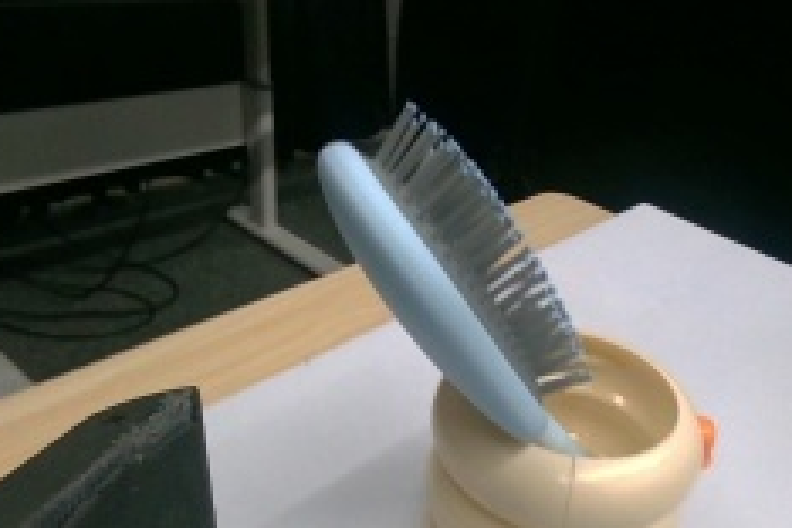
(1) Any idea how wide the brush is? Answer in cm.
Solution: The brush has a width of 3.8 cm.
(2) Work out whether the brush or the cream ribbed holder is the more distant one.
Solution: As for the brush and the cream ribbed holder, the farther away is the cream ribbed holder.
